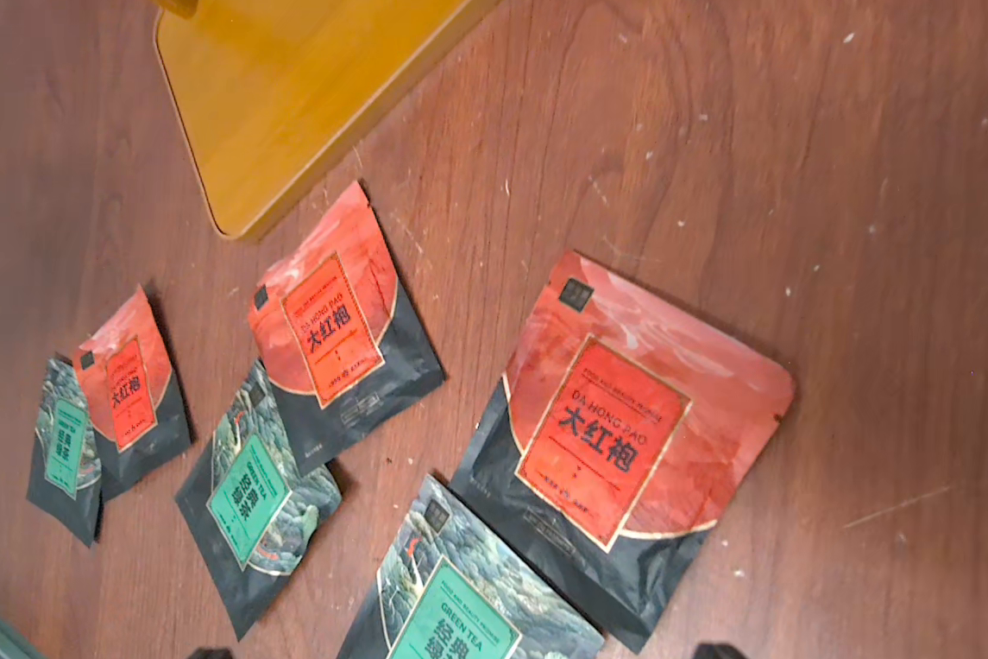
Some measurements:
Prompt: the spot where the green bag @ (464, 653) is: what camera-relative move (left/right, up/down, forward/back) gets the red bag @ (623, 427) there? Report lengths in inches. Positive means right and up and forward.
Response: -2.0, -3.1, 1.1

Prompt: Is the red bag @ (623, 427) broader than 4.7 in?
Response: no

